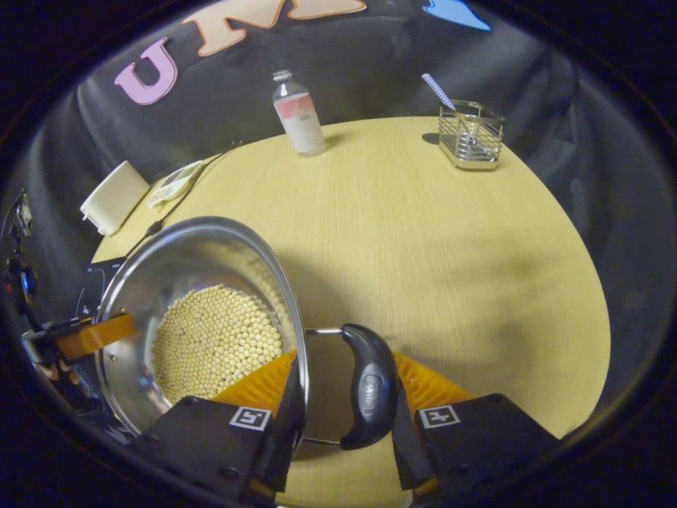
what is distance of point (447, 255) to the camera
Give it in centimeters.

20.7 centimeters

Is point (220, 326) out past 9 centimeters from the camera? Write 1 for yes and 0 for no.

1

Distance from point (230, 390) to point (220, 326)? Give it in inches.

5.1 inches

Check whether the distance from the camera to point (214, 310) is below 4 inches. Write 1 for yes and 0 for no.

0

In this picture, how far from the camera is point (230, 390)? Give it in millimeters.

79 millimeters

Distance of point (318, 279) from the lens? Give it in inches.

8.7 inches

